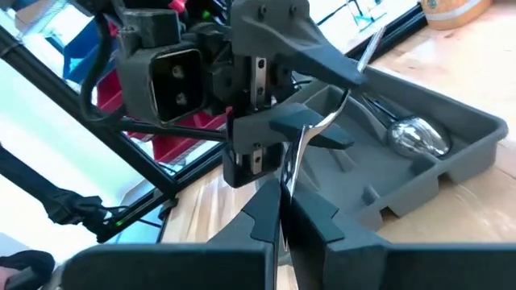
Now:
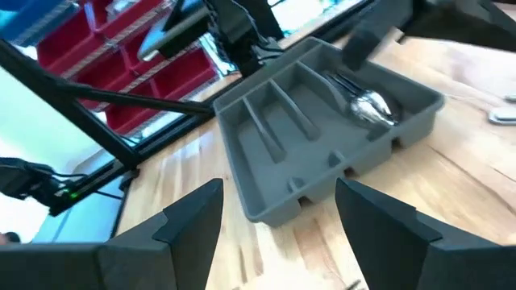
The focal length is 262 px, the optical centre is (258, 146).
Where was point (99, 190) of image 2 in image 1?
[141, 218]
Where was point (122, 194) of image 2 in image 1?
[161, 222]
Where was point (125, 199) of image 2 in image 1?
[163, 227]
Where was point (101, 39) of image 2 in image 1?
hidden
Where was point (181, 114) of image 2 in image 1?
[218, 142]
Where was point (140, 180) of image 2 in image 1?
[178, 208]
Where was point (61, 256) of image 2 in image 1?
on the gripper
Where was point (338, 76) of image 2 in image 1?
[378, 99]
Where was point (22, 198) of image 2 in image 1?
[75, 224]
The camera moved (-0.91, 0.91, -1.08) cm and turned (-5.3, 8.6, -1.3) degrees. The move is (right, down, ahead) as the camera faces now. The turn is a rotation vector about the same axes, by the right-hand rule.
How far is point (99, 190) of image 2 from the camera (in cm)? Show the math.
In image 1: (141, 218)
Lens distortion: small
Without the rotation = (141, 218) rotated by (5.3, -8.6, 1.3) degrees = (92, 194)
Disparity in x = 92 - 99 = -7 px, too small to triangulate
Depth ≈ 66.5 cm
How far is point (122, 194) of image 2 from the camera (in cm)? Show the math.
In image 1: (161, 222)
Lens distortion: small
Without the rotation = (161, 222) rotated by (5.3, -8.6, 1.3) degrees = (115, 198)
Disparity in x = 115 - 122 = -7 px, too small to triangulate
Depth ≈ 57.6 cm
